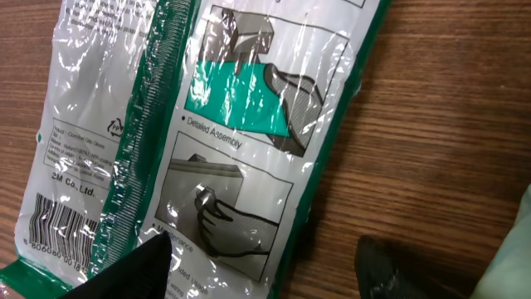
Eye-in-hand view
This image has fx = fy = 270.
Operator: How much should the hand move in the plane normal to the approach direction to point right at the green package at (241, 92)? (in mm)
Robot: left by 8 mm / up by 50 mm
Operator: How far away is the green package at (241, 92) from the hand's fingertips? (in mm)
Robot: ~55 mm
